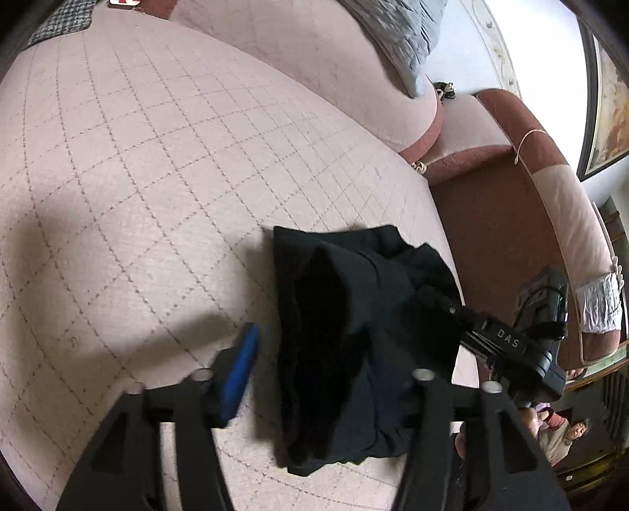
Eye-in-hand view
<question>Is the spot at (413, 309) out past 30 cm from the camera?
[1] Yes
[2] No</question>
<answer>[2] No</answer>
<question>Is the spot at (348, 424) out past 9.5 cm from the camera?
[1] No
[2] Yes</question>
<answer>[2] Yes</answer>
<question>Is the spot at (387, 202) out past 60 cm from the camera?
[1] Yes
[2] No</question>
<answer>[2] No</answer>
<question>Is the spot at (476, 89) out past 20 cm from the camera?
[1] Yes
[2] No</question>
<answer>[1] Yes</answer>
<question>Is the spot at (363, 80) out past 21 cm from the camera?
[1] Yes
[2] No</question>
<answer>[1] Yes</answer>
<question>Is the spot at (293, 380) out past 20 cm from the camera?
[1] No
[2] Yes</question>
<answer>[1] No</answer>
